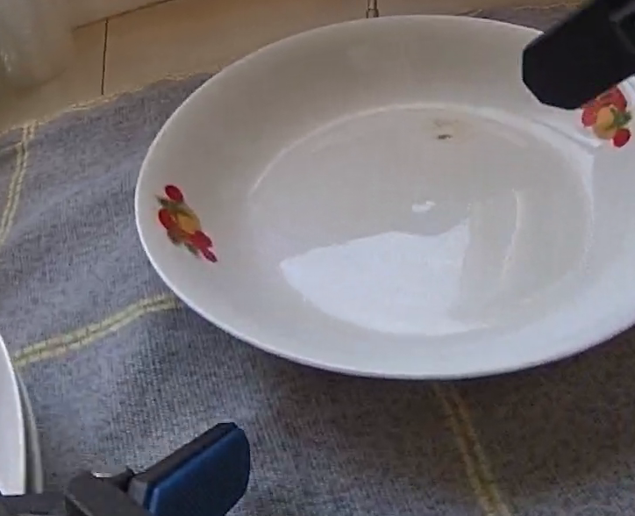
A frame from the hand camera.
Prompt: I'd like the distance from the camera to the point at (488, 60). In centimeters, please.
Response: 25.3cm

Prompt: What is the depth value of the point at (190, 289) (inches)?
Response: 6.8in

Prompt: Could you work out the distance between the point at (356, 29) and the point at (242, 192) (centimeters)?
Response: 8.6cm

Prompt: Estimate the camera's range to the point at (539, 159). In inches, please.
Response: 9.1in

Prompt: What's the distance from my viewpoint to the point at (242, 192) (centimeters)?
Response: 23.3cm

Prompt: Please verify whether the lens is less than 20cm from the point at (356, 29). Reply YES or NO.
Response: NO

